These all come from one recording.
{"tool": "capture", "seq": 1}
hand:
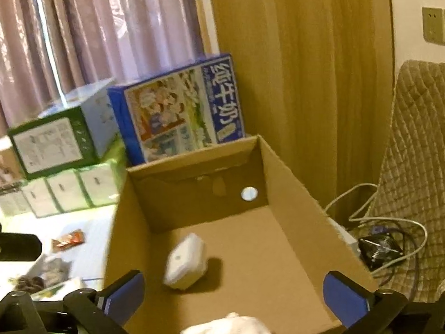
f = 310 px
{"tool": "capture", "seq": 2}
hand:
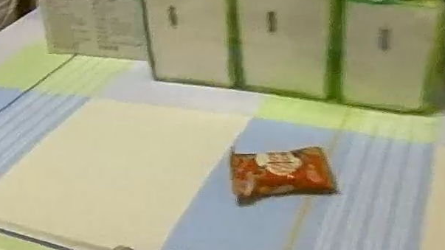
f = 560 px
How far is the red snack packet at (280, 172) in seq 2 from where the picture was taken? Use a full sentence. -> The estimated depth of the red snack packet at (280, 172) in seq 2 from the camera is 34.3 centimeters.
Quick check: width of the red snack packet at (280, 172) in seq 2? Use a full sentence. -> The width of the red snack packet at (280, 172) in seq 2 is 2.9 centimeters.
